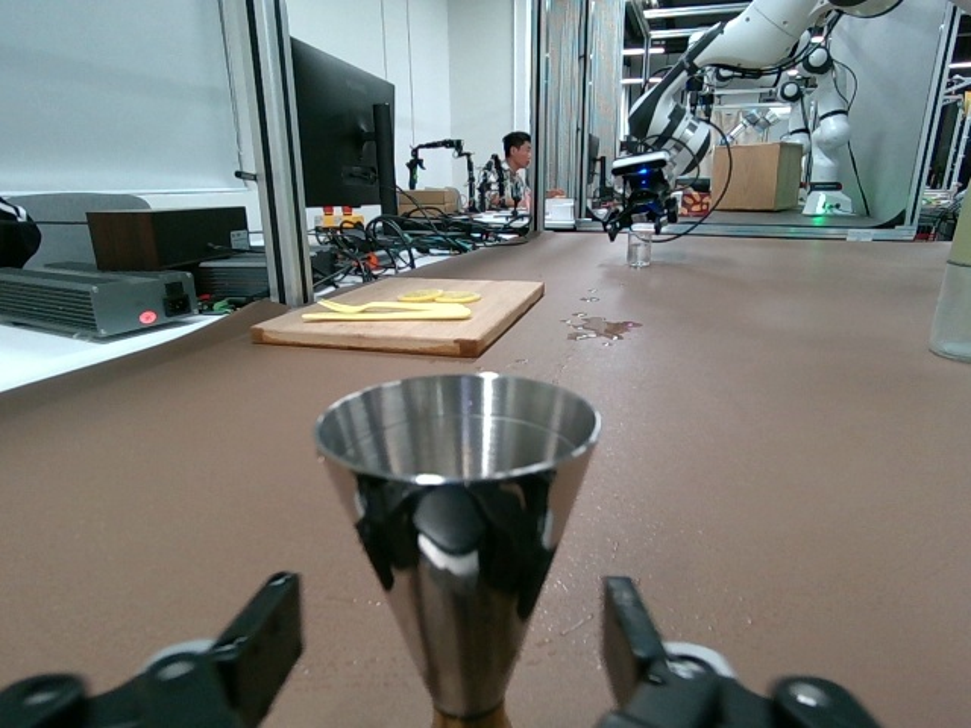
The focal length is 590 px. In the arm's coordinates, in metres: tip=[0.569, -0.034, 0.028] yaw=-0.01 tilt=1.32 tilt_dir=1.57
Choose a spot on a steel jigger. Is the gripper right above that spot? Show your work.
Steel jigger: pixel (455, 517)
Where the gripper would land: (460, 709)
Offset right in the picture ~ 0.008 m
Offset up in the picture ~ -0.060 m, ignoring height (the point only appears above the landing spot because of the viewpoint)
Picture right, in the arm's axes = (cos(yaw), sin(yaw)) = (cos(-0.01), sin(-0.01)) = (1.000, -0.010)
Picture up, in the arm's axes = (-sin(yaw), cos(yaw)) = (0.010, 1.000)
Move = offset right * picture right + offset up * picture up = 0.008 * (1.000, -0.010) + (-0.060) * (0.010, 1.000) = (0.007, -0.060) m
Target = tip + move = (0.569, -0.034) + (0.007, -0.060) = (0.576, -0.094) m
Length of the move = sqrt(0.007**2 + (-0.060)**2) = 0.060 m
Lined up (within 0.02 m)? 0.060 >= 0.02, so no
